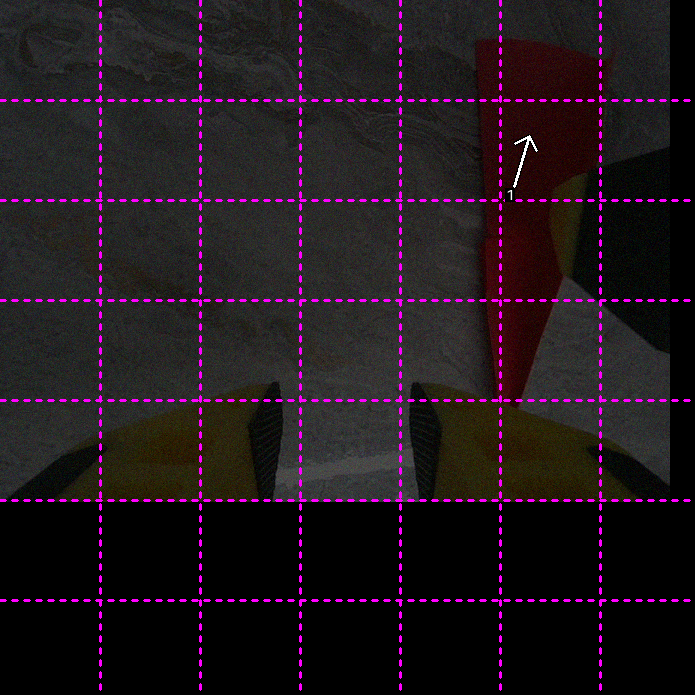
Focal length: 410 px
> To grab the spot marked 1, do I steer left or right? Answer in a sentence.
I'm going with right.
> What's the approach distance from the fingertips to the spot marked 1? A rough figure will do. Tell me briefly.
Looks like 5 in.
